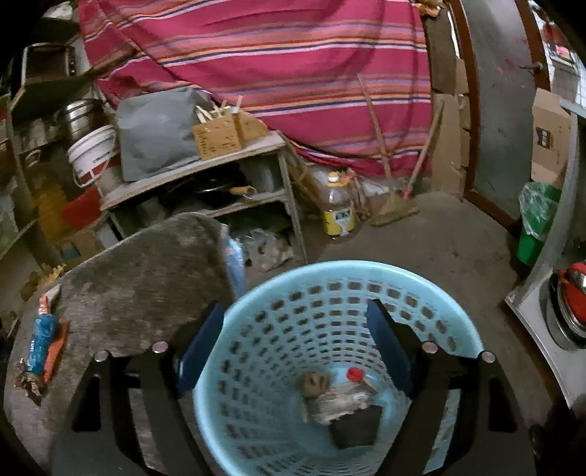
depth reading for the red bottle cap at (354, 374) = 33.1 cm.
the grey table at (147, 271) depth from viewpoint = 31.6 cm.
the crumpled brownish wad at (315, 383) z distance from camera = 31.2 cm.
distance between the red bottle cap at (354, 374) and the crumpled brownish wad at (315, 383) = 7.3 cm.
farther from viewpoint pixel (460, 320) vs pixel (343, 89) = Pixel (343, 89).
